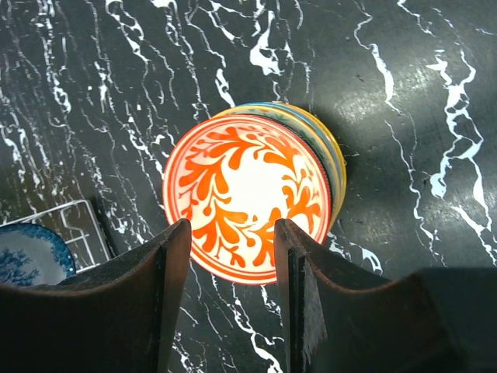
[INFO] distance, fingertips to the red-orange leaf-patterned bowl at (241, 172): 0.09m
